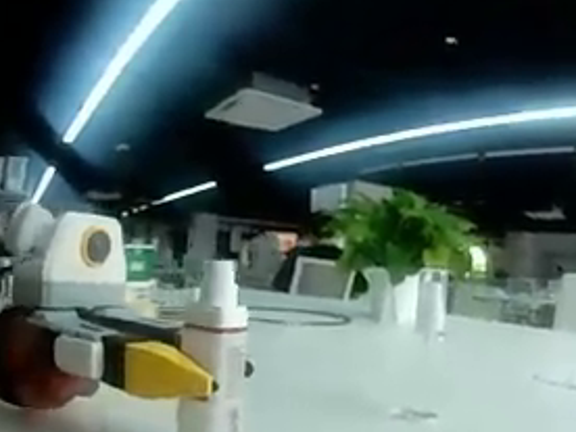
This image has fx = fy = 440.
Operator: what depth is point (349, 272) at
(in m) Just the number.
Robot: 1.022
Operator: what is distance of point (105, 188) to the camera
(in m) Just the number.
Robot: 5.592
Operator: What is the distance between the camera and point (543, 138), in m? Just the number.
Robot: 4.039
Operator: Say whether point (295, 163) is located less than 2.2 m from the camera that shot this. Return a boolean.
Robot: false
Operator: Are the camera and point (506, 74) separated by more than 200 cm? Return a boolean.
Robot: true
